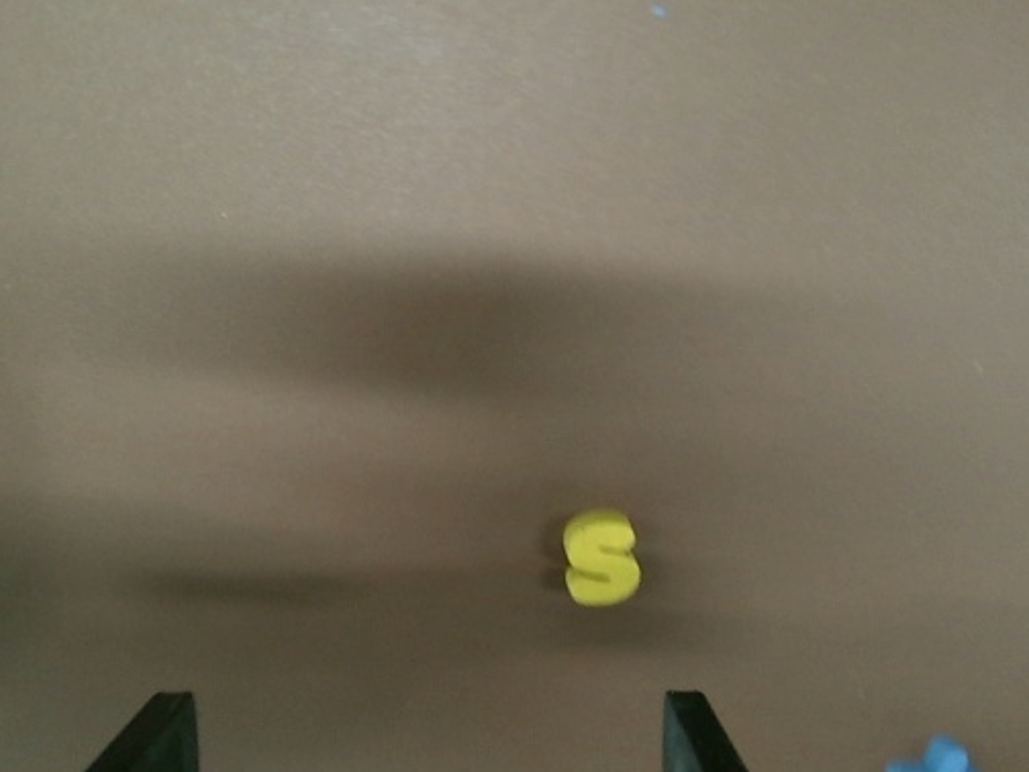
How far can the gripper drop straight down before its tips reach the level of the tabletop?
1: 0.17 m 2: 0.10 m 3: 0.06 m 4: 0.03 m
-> 3
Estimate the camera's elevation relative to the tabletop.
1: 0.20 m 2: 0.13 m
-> 1
